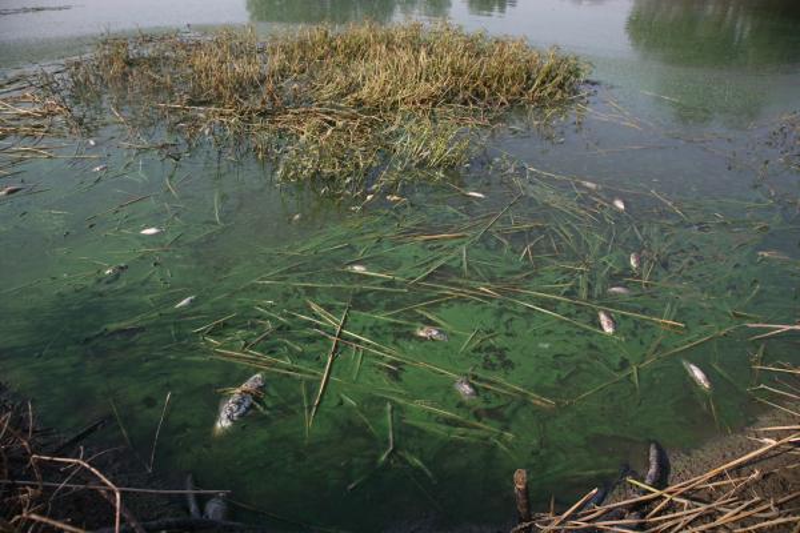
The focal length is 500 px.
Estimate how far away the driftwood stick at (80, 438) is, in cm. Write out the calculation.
Opposite edges: (54, 454), (108, 418)
Actual size ≈ 27.8 cm
Size in the image = √((108 - 54)² + (454 - 418)²) = 65 px
Distance from the camera = focal length × actual size / size in the image = 500 × 27.8 / 65 = 213.8 cm
